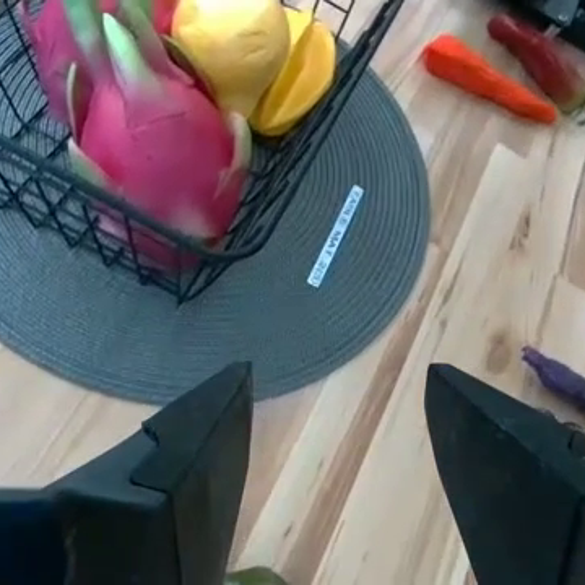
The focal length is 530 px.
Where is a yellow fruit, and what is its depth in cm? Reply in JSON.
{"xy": [229, 33], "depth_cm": 30.2}
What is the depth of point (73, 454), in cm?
28.8
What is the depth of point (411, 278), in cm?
39.1
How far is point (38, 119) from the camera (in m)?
0.36
